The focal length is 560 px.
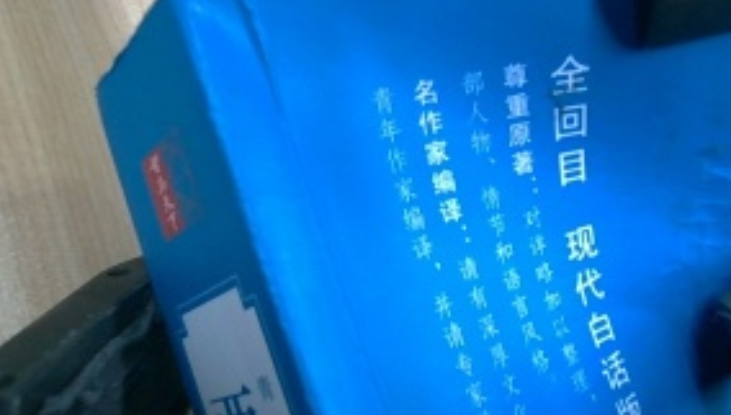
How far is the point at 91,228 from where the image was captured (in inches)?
3.94

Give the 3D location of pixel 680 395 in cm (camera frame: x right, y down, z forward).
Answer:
(4.9, 2.9, 8.1)

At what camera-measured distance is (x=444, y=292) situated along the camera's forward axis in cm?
7.0

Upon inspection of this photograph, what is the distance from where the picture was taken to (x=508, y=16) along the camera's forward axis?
6.9 cm

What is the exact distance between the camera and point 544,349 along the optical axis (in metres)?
0.075

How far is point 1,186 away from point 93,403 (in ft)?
0.167

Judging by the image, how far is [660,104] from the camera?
2.99 inches

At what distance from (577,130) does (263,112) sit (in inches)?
1.64

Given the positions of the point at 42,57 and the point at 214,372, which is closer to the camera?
the point at 214,372

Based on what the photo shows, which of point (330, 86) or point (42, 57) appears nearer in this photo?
point (330, 86)

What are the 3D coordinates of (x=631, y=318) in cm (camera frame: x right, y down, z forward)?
(4.0, 1.7, 8.0)

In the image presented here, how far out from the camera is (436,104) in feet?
0.226

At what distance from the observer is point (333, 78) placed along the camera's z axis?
0.065 metres

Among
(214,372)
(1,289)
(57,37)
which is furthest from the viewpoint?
(57,37)

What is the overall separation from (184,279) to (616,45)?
0.204 feet

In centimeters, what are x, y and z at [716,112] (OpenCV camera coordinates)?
(5.2, -1.4, 7.8)

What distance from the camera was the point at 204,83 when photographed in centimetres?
5.9

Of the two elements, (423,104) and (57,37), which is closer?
(423,104)

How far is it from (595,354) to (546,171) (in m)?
0.028

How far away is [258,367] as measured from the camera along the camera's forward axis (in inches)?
2.52

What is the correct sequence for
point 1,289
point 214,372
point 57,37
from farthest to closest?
point 57,37, point 1,289, point 214,372
